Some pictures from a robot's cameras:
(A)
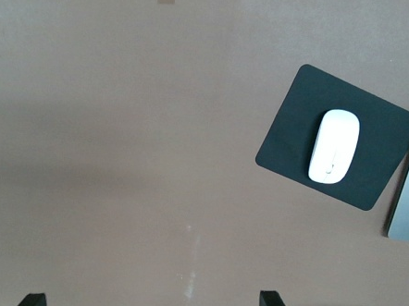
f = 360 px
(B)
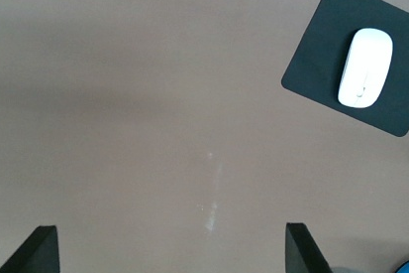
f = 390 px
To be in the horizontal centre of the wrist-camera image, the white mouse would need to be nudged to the left.
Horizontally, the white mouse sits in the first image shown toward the right.
